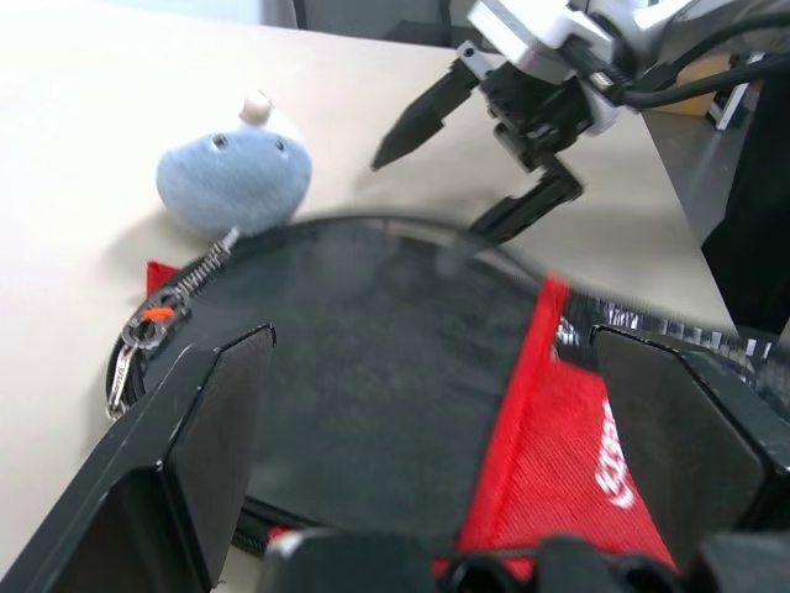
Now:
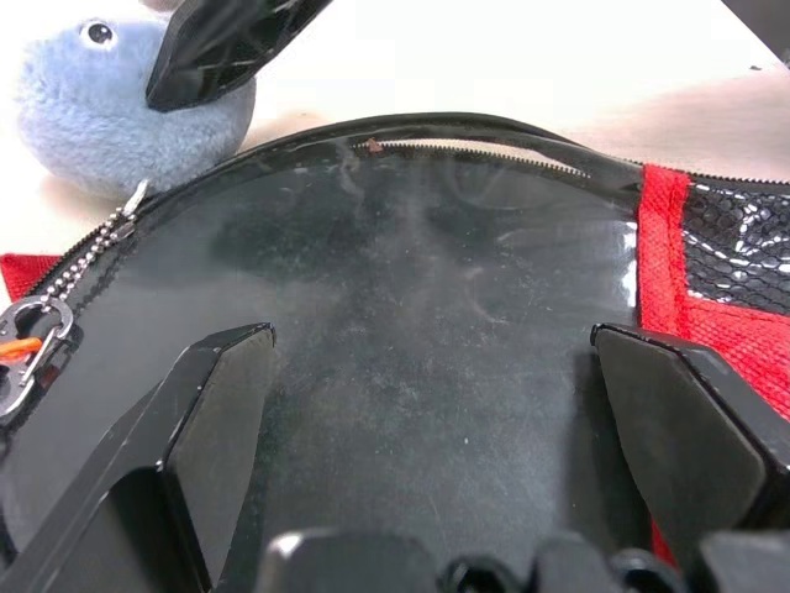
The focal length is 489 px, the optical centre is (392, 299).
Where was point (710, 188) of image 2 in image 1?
[597, 306]
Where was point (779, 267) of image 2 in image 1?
hidden
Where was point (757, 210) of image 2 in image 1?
[619, 324]
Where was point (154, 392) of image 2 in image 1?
on the gripper
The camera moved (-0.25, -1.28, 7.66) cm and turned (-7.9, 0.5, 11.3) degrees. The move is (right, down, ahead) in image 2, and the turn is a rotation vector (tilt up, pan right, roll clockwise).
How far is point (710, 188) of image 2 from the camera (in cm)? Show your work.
Same point in image 1: (597, 306)
Lens distortion: small
Without the rotation = (597, 306) rotated by (7.9, -0.5, -11.3) degrees = (585, 198)
Parallax in x = 585 − 710 = -125 px
Pixels from centre = 585 − 392 = 193 px
Depth = (focal length × move right − pixels from centre × move ahead) / parallax = (489 × (-0.25) − 193 × 7.66) / (-125) = (-122.25 − 1478.38) / (-125) = -1600.63 / (-125) = 12.8 cm
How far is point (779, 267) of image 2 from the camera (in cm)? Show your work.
Same point in image 1: hidden, so can't triangulate
Estimated depth ≈ 11.3 cm
